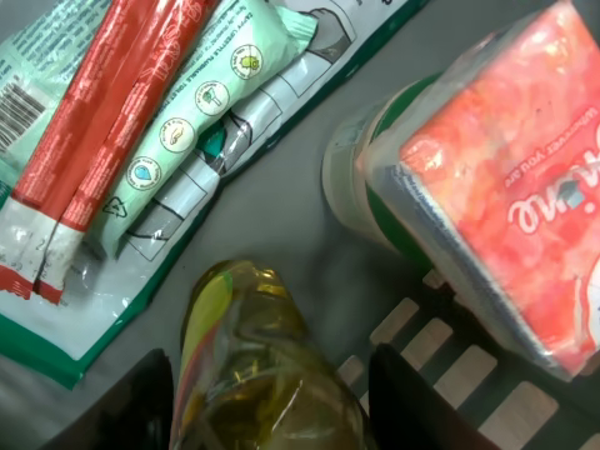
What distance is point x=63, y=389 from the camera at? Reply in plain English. Point x=63, y=389 has a depth from the camera of 185 millimetres.
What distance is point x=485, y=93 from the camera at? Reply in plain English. Point x=485, y=93 has a depth from the camera of 86 millimetres.
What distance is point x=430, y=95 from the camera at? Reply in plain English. Point x=430, y=95 has a depth from the camera of 97 millimetres.
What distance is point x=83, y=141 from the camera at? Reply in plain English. Point x=83, y=141 has a depth from the camera of 134 millimetres.
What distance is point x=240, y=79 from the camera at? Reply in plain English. Point x=240, y=79 has a depth from the camera of 151 millimetres.
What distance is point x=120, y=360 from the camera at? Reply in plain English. Point x=120, y=360 has a depth from the camera of 189 millimetres.
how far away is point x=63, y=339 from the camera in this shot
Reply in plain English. As far as I can tell, point x=63, y=339 is 174 millimetres from the camera.
